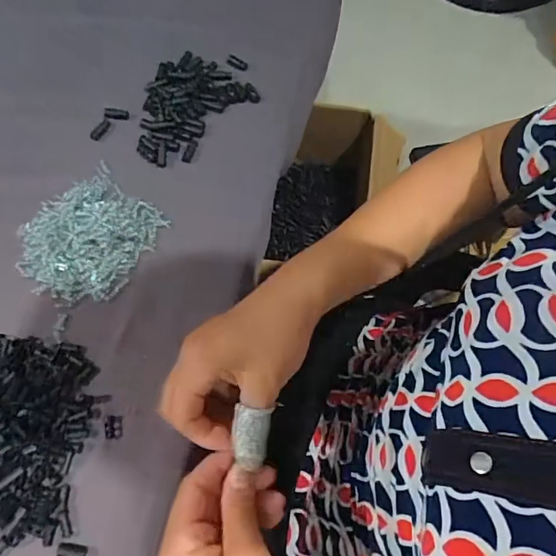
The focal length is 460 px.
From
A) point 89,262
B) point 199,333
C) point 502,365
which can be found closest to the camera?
point 502,365

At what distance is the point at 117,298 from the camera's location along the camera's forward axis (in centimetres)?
39.7

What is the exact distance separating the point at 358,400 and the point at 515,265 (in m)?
0.191

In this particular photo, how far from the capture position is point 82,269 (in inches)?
15.83

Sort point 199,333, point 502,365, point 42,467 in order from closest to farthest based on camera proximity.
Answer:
1. point 502,365
2. point 199,333
3. point 42,467

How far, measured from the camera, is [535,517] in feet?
0.669

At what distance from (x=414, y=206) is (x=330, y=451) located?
216 mm

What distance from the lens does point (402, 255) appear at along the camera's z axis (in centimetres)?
34.7

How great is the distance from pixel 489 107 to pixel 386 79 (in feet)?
1.890

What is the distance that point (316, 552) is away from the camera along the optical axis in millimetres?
379

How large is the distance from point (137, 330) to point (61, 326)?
0.061 meters

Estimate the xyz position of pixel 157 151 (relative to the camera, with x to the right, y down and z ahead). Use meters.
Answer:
(-0.122, -0.128, 0.468)

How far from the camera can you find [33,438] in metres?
0.338

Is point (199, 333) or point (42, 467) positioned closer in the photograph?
point (199, 333)

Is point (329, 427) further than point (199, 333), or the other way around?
point (329, 427)

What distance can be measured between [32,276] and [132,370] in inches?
5.04

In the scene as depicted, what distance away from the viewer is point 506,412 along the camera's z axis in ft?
0.767

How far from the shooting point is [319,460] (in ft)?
1.327

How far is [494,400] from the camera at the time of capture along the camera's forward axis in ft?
0.789

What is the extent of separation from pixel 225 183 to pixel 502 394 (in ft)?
1.127

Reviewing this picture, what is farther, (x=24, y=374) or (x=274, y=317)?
(x=24, y=374)

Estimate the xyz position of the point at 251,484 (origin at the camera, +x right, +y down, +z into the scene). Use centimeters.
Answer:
(-1.7, 13.3, 29.9)

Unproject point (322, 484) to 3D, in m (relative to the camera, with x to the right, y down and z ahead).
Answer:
(0.037, 0.172, 0.386)
